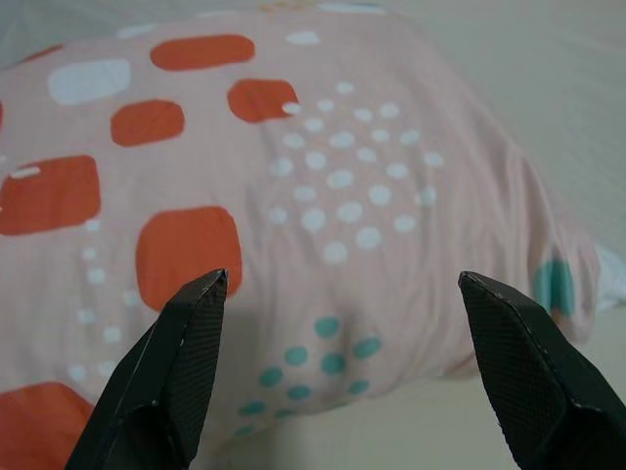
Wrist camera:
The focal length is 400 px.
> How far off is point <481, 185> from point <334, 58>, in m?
That's roughly 0.138 m.
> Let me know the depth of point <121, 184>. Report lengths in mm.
Somewhere near 222 mm.
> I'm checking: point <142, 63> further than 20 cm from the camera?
Yep.
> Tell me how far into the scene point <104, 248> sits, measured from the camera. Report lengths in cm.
It's 20.7 cm away.
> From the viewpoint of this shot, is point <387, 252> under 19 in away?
Yep.
